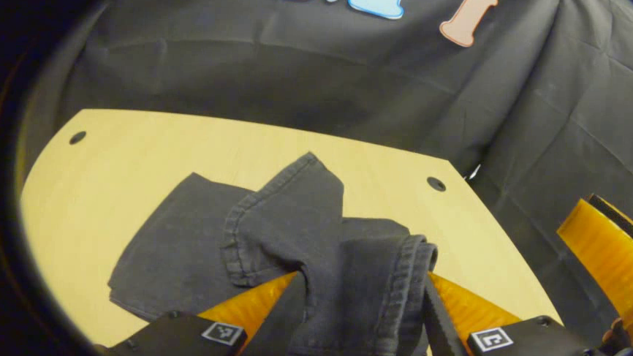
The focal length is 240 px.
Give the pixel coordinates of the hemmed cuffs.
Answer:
(286,221)

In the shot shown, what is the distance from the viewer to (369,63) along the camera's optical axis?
0.580 m

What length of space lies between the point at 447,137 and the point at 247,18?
817 millimetres

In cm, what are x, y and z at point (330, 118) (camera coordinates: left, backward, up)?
(-3.6, -68.3, 20.2)

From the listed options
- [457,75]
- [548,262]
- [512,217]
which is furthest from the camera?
[457,75]

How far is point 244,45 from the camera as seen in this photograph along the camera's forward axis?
22.15 inches

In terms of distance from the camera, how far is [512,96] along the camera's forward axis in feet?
1.813

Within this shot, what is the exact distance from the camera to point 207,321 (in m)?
0.072

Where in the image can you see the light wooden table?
[140,147]

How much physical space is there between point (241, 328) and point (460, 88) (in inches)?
34.91

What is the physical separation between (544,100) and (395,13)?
0.576m

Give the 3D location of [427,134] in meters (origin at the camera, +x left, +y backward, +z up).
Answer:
(-0.386, -0.741, 0.180)

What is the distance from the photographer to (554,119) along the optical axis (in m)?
0.413

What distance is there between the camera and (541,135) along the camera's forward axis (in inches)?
17.52

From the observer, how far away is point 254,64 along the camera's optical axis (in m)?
0.588

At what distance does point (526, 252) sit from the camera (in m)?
0.414

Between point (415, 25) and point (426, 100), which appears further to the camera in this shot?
point (426, 100)

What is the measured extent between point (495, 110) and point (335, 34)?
601 millimetres

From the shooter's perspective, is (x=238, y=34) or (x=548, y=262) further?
(x=238, y=34)
